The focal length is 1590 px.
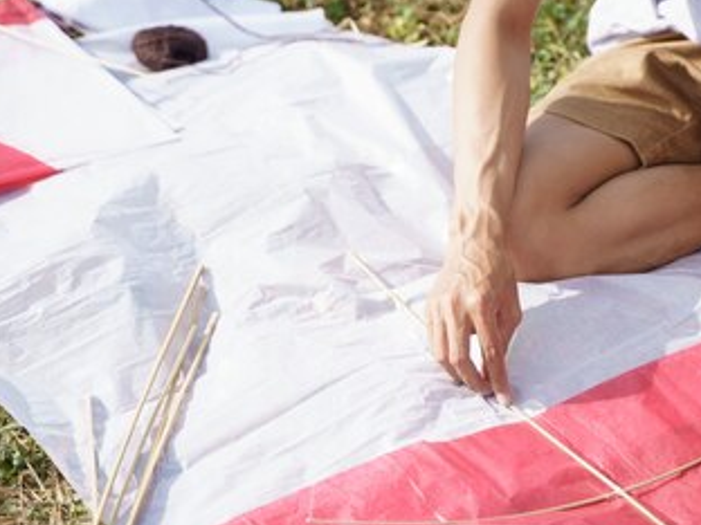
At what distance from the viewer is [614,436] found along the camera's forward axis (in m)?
2.17

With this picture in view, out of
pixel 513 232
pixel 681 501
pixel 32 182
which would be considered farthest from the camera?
pixel 32 182

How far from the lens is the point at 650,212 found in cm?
252

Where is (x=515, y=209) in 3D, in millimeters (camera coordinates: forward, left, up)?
(2426, -252, 81)

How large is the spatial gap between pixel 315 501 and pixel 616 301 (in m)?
0.62

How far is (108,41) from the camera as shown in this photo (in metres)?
3.27

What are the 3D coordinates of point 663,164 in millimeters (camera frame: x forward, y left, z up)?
(2607, -518, 162)

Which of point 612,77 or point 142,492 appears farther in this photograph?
point 612,77

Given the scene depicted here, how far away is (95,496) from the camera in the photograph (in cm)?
216

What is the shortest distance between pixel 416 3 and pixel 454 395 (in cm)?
149

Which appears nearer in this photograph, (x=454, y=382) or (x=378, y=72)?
(x=454, y=382)

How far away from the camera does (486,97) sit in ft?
7.83

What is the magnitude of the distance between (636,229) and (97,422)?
0.88m

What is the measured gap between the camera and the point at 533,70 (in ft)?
10.7

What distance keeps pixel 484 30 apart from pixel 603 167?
1.08 ft

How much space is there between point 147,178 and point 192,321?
0.43 meters

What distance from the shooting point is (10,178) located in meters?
2.83

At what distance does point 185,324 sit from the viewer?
2.49 meters

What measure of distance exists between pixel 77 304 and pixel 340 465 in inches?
23.4

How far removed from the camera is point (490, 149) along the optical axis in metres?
2.37

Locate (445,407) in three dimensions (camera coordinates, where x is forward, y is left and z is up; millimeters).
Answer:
(2254, -135, -205)

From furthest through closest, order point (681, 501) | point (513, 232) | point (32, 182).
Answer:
point (32, 182), point (513, 232), point (681, 501)
